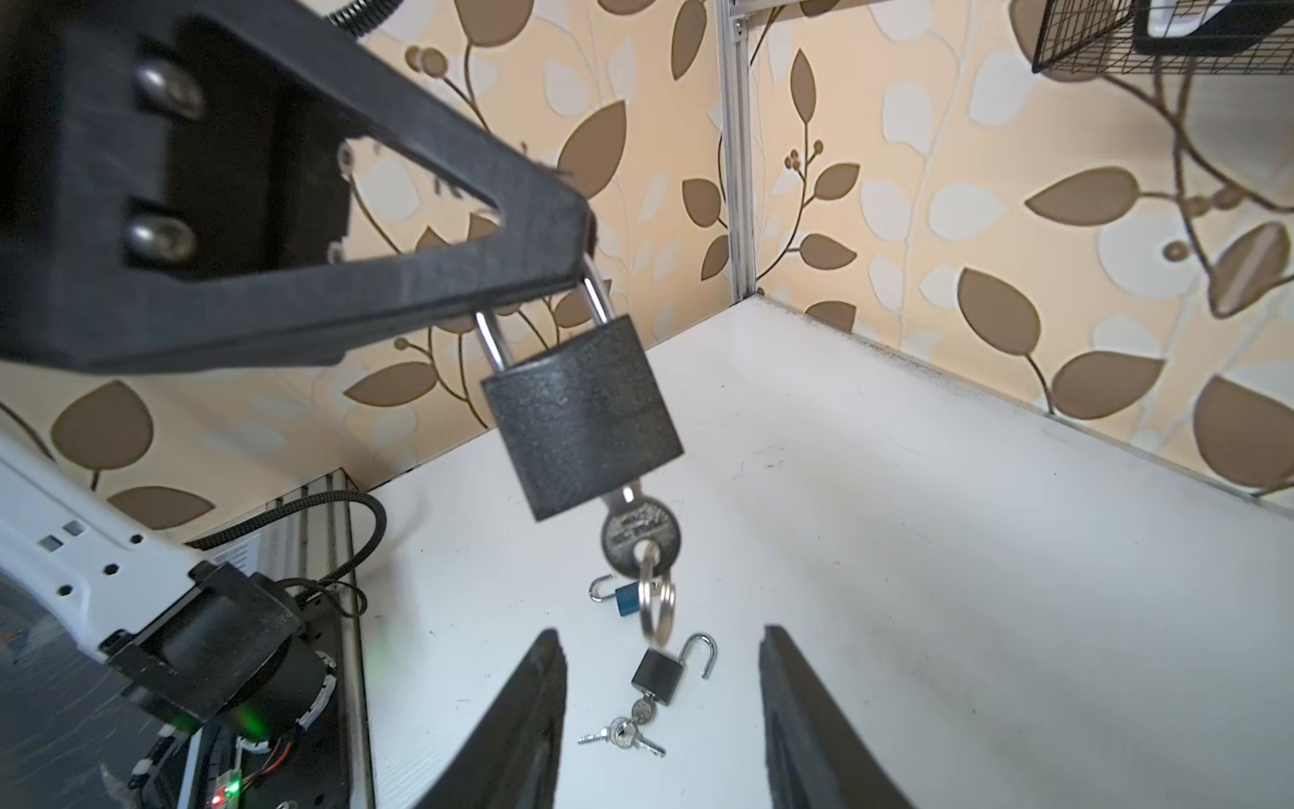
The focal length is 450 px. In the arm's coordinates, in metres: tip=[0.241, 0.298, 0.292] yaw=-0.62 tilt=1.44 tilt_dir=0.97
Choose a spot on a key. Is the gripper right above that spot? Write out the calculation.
Key: pixel (638, 527)
Where the gripper would land: below the image
Offset right in the image: about -0.001 m
Offset up in the image: about 0.012 m
Image right, in the arm's axes = (cos(yaw), sin(yaw)) = (cos(-0.62), sin(-0.62)) = (0.814, -0.581)
Image up, in the arm's axes = (-sin(yaw), cos(yaw)) = (0.581, 0.814)
Move = offset right * image right + offset up * image up = -0.001 * (0.814, -0.581) + 0.012 * (0.581, 0.814) = (0.006, 0.010) m
Target = tip + move = (0.241, 0.298) + (0.006, 0.010) = (0.247, 0.308) m
Distance to move = sqrt(0.006^2 + 0.010^2) = 0.012 m
Lined up (within 0.02 m)? 0.012 < 0.02, so yes
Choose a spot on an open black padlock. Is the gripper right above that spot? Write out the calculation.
Open black padlock: pixel (658, 672)
Where the gripper would land: below the image
Offset right in the image: about -0.037 m
Offset up in the image: about 0.129 m
Image right, in the arm's axes = (cos(yaw), sin(yaw)) = (cos(-0.62), sin(-0.62)) = (0.814, -0.581)
Image up, in the arm's axes = (-sin(yaw), cos(yaw)) = (0.581, 0.814)
Move = offset right * image right + offset up * image up = -0.037 * (0.814, -0.581) + 0.129 * (0.581, 0.814) = (0.045, 0.127) m
Target = tip + move = (0.241, 0.298) + (0.045, 0.127) = (0.286, 0.425) m
Distance to move = sqrt(0.045^2 + 0.127^2) = 0.135 m
Lined up (within 0.02 m)? 0.135 >= 0.02, so no
